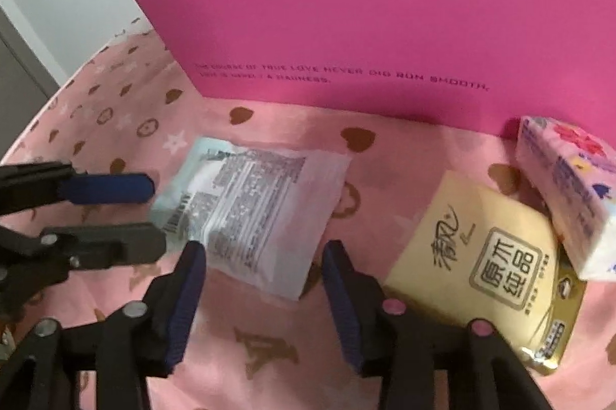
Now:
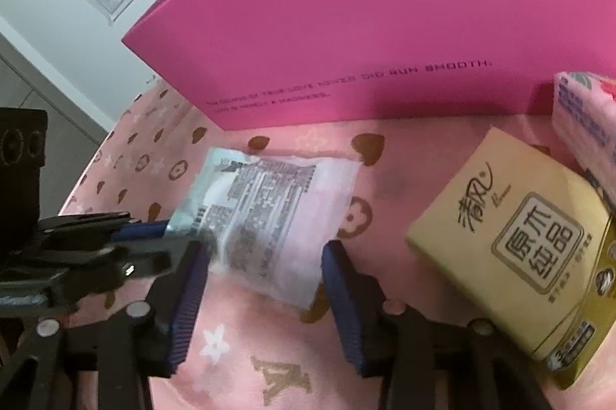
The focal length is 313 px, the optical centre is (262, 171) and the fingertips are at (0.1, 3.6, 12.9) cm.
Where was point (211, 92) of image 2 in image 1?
[205, 56]
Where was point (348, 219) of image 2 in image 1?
[337, 202]
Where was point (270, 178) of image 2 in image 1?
[259, 167]
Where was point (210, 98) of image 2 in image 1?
[201, 61]
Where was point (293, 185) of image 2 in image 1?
[282, 175]
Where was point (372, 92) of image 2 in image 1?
[372, 89]
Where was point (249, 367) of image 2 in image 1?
[230, 339]
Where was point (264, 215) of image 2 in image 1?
[251, 203]
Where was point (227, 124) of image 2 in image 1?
[209, 90]
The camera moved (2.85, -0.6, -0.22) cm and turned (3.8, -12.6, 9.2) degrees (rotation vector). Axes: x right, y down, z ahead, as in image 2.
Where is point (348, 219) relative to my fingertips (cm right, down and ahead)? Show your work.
In image 1: (337, 202)
Lens distortion: small
Without the rotation = (337, 202) rotated by (-3.8, 12.6, -9.2) degrees = (422, 207)
Parallax in x = 422 - 348 = 74 px
Pixels from centre = 422 - 262 = 160 px
Depth = (focal length * move right - pixels from centre * move ahead) / parallax = (313 * 2.85 - 160 * (-0.22)) / 74 = (892.05 - (-35.2)) / 74 = 927.25 / 74 = 12.5 cm
Right of the camera ~ 3.6 cm
Down from the camera ~ 2.0 cm
Offset = (right, down, depth) - fingertips = (3.6, 2.0, 12.5) - (0.1, 3.6, 12.9) = (3.5, -1.6, -0.4) cm
Between the fingers? maybe
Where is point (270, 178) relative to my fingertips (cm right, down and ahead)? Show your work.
In image 1: (259, 167)
Lens distortion: small
Without the rotation = (259, 167) rotated by (-3.8, 12.6, -9.2) degrees = (330, 183)
Parallax in x = 330 - 270 = 60 px
Pixels from centre = 330 - 262 = 68 px
Depth = (focal length * move right - pixels from centre * move ahead) / parallax = (313 * 2.85 - 68 * (-0.22)) / 60 = (892.05 - (-14.96)) / 60 = 907.01 / 60 = 15.1 cm
Right of the camera = (x - centre x) * depth / focal length = (270 - 262) * 15.1 / 313 = 0.4 cm
Down from the camera = (y - centre y) * depth / focal length = (178 - 171) * 15.1 / 313 = 0.3 cm
Offset = (right, down, depth) - fingertips = (0.4, 0.3, 15.1) - (0.1, 3.6, 12.9) = (0.3, -3.3, 2.2) cm
Between the fingers? no
